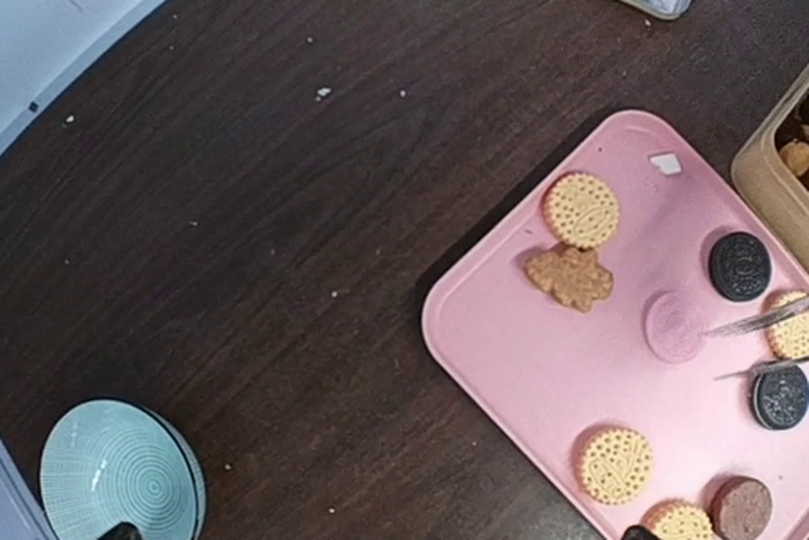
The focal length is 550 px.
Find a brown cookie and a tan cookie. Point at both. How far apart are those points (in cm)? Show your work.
Brown cookie: pixel (740, 509), depth ≈ 27.1 cm
Tan cookie: pixel (580, 205), depth ≈ 32.2 cm
Gap in the image plane ≈ 21.3 cm
Depth gap = 32.2 - 27.1 = 5.1 cm
Total distance = √(gap in the image plane² + depth gap²) = √(21.3² + 5.1²) = 21.9 cm
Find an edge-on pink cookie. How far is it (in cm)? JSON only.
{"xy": [675, 324], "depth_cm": 30.9}
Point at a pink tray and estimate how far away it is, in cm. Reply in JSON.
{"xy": [558, 373], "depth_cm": 31.6}
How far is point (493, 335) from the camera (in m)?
0.324
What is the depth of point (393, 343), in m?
0.334
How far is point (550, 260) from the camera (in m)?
0.318
